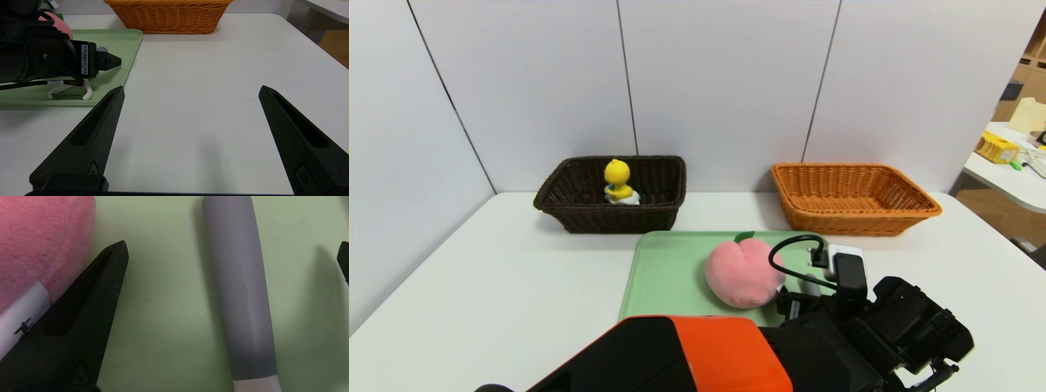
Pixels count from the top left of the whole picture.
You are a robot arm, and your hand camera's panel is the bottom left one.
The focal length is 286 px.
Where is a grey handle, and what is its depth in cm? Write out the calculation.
Location: (237, 282)
Edge pixels: (214, 285), (265, 276)
Size in pixels = sqrt((265 - 214)^2 + (285 - 276)^2) = 52 px
True size: about 2.2 cm
Distance from the camera = focal length * true size / size in pixels = 286 * 2.2 / 52 = 12.1 cm
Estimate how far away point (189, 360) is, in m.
0.123
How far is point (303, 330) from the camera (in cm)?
12.6
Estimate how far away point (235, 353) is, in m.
0.111
